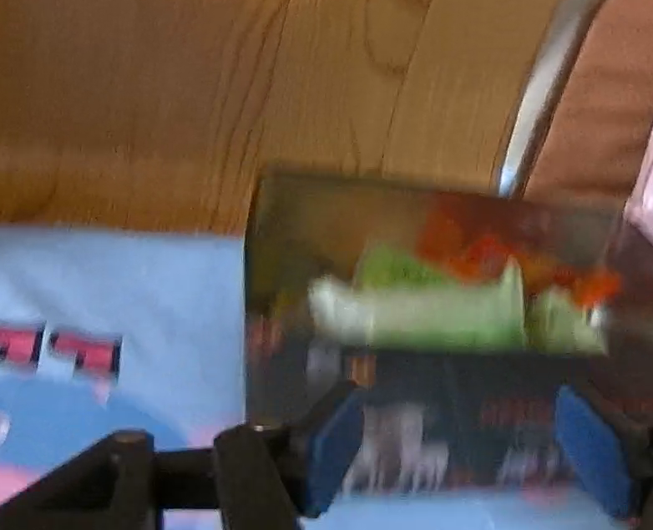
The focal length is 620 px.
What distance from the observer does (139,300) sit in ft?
1.025

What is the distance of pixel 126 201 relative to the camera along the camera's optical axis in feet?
1.265

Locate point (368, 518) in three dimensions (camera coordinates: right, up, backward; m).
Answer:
(0.013, -0.097, -0.225)

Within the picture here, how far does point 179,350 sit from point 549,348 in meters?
0.171

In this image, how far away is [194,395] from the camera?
26.7cm

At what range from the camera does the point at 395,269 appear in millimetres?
251

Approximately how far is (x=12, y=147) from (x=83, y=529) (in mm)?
353

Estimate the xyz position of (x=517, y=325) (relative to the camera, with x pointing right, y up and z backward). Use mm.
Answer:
(67, -22, -212)

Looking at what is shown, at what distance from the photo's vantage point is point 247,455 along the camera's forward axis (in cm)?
9.3

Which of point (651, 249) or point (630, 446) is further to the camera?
point (651, 249)

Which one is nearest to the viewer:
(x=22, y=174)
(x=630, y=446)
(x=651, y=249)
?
(x=630, y=446)

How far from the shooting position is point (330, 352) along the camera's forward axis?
0.190 meters

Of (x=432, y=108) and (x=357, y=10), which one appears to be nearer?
(x=357, y=10)

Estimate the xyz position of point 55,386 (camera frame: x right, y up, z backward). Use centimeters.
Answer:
(-12.2, -5.3, -25.4)

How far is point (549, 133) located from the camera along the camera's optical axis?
1.388 feet

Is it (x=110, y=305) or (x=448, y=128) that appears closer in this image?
(x=110, y=305)

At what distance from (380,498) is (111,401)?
0.394 ft

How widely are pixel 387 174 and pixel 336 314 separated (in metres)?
0.245

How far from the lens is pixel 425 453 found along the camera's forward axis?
22.0 centimetres

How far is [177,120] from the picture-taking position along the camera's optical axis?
0.377 m

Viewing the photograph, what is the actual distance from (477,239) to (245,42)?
18.3 cm

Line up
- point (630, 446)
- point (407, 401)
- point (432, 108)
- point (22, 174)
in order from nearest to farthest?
point (630, 446), point (407, 401), point (22, 174), point (432, 108)

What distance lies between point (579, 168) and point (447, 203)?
0.199m
